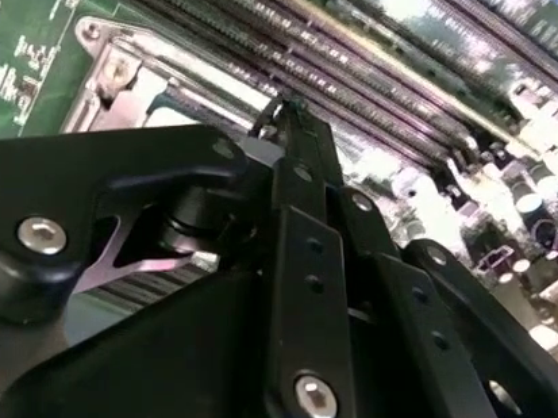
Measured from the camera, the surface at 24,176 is 80mm away.
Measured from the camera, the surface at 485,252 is 216mm away.
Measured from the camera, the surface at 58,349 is 73mm away.
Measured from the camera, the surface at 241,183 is 114mm away.
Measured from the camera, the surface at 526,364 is 100mm away.
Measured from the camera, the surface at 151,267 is 113mm away.
